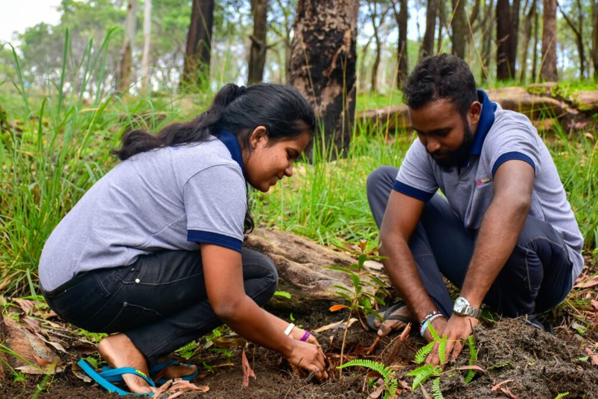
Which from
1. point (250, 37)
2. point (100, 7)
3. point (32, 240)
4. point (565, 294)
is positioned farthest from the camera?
point (100, 7)

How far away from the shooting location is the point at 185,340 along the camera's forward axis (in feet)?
7.00

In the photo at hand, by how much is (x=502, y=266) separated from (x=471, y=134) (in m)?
0.60

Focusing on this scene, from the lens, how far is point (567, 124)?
5230 mm

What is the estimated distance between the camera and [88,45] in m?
2.85

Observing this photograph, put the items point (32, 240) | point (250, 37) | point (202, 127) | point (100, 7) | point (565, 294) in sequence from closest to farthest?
point (202, 127), point (565, 294), point (32, 240), point (250, 37), point (100, 7)

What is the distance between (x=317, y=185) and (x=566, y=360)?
6.44 ft

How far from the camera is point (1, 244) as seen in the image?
9.37ft

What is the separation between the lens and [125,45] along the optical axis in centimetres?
1050

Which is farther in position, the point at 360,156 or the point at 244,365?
the point at 360,156

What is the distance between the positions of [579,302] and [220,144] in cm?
185

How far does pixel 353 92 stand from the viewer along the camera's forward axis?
15.0 ft

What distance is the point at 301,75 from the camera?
448 centimetres

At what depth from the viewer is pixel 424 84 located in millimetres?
2258

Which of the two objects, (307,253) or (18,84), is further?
(18,84)

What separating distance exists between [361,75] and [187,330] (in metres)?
5.22

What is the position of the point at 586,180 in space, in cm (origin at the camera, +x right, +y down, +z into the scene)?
(178, -12, 341)

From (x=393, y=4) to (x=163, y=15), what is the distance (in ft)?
64.4

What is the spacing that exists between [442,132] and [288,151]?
720 mm

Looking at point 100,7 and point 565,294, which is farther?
point 100,7

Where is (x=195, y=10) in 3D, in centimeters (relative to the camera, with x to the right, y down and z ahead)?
(-160, -293, 852)

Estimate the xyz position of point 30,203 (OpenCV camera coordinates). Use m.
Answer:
(-1.40, 0.02, 2.86)

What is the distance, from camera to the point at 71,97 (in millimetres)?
3146
